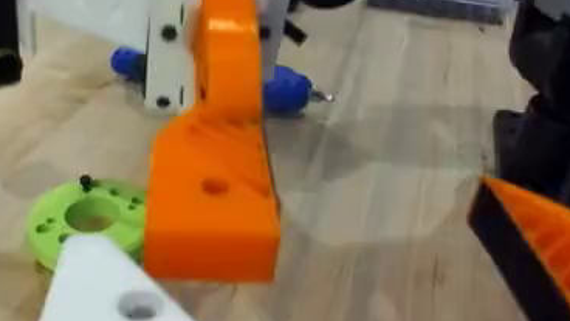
* **viewer distance to the green disc @ column 87, row 220:** 40 centimetres
* **d_depth(the point at column 296, row 13, the point at column 132, row 120):** 27 centimetres
* **farther one between the point at column 82, row 14 and the point at column 535, row 312:** the point at column 82, row 14
* **estimated depth of the point at column 254, row 169:** 18 centimetres
* **the point at column 490, row 320 range from camera:** 38 centimetres
* **the point at column 251, row 155 distance from lens:** 18 centimetres
